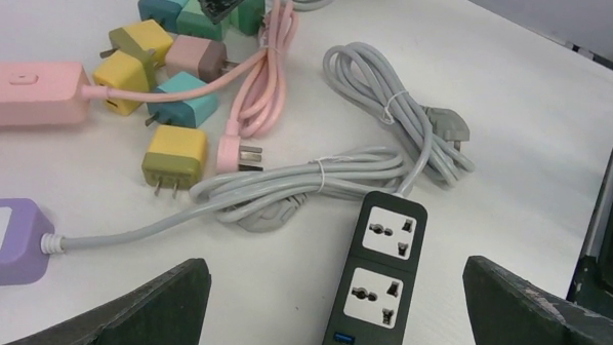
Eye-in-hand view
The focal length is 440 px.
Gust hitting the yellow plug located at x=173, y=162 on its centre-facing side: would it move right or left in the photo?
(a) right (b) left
b
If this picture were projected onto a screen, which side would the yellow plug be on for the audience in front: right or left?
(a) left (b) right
a
